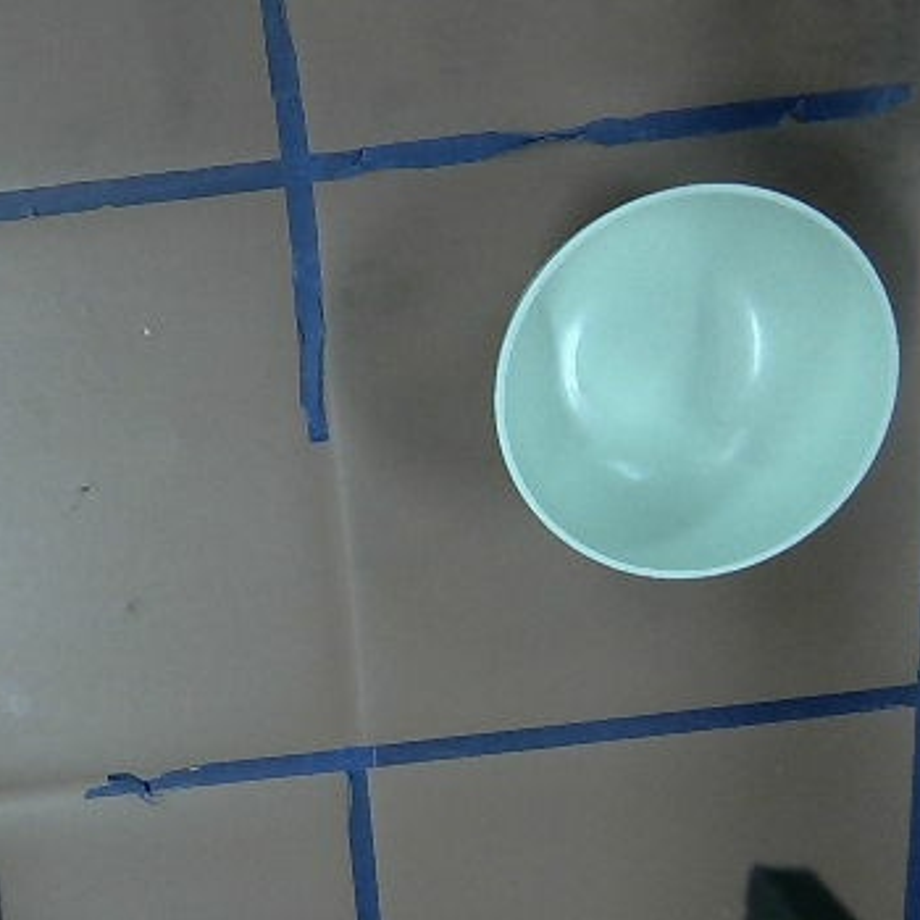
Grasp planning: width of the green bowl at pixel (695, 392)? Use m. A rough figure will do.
0.13 m
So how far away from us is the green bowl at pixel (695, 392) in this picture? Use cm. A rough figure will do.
46 cm
